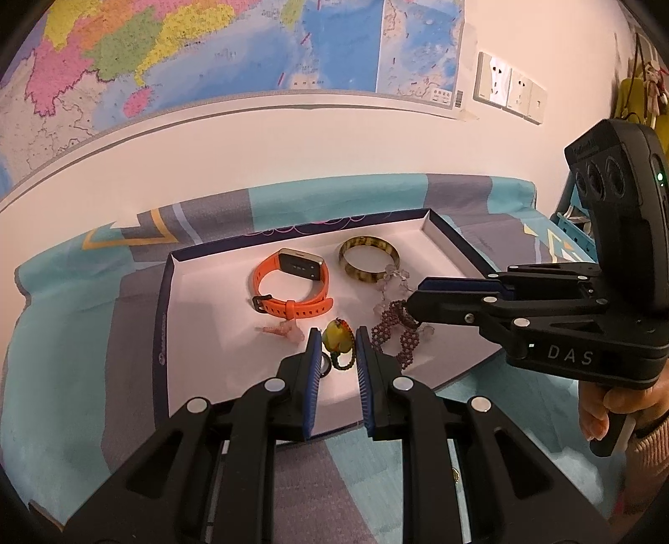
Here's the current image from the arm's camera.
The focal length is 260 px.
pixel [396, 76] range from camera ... 25 centimeters.
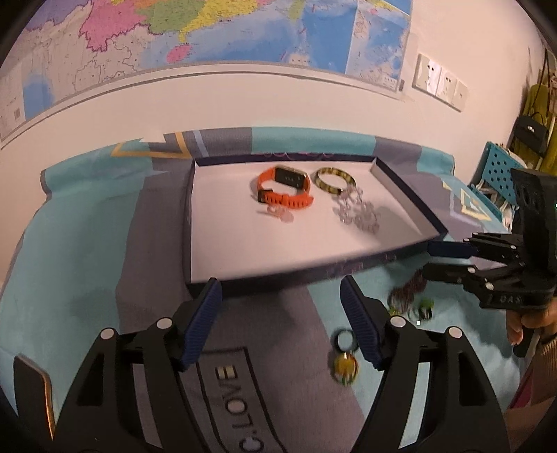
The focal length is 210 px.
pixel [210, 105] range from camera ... 29 centimeters.
